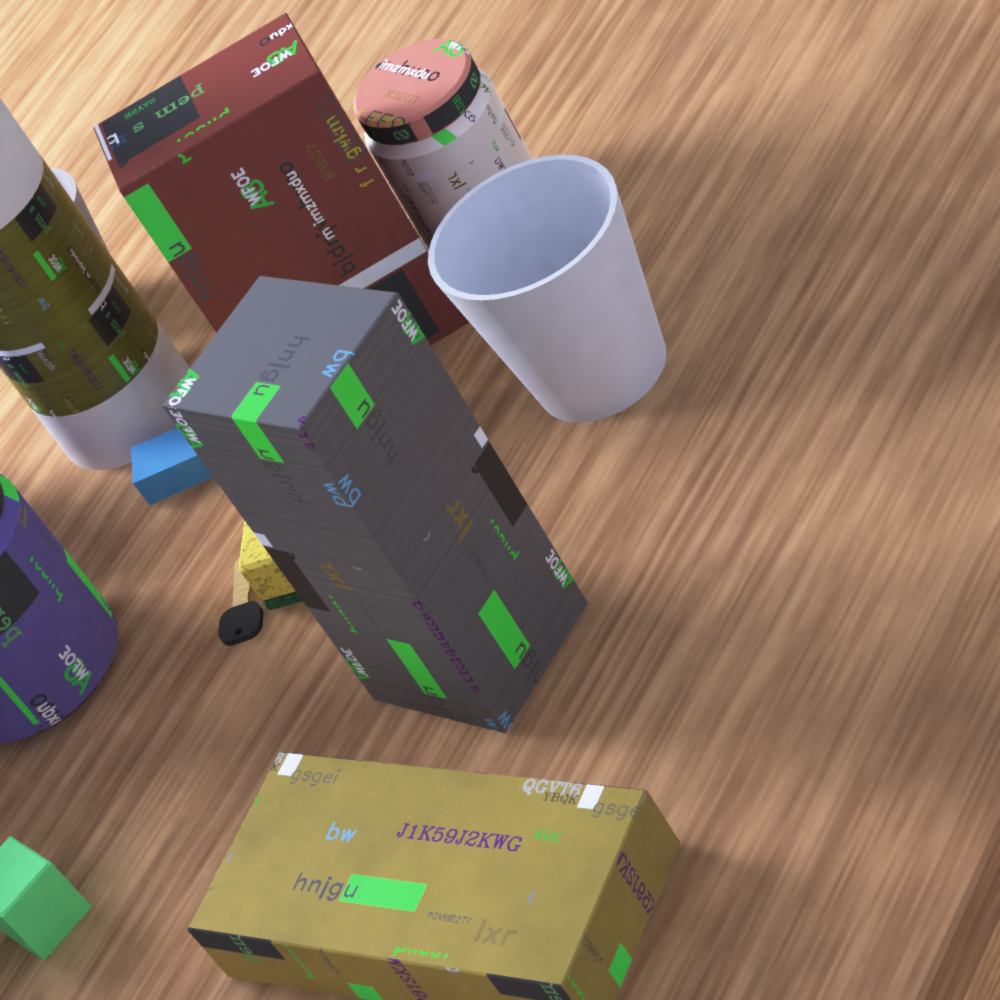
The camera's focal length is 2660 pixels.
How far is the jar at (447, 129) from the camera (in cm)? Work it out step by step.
Actual span ≈ 6.6 cm
Edges: (381, 168), (500, 98)
Apparent span = sqrt((500 - 381)^2 + (168 - 98)^2) = 138 px
Depth = focal length * actual span / apparent span = 2660 * 6.6 / 138 = 127.2 cm
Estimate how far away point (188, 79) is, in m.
1.216
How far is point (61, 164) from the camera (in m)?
1.538
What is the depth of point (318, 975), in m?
1.021
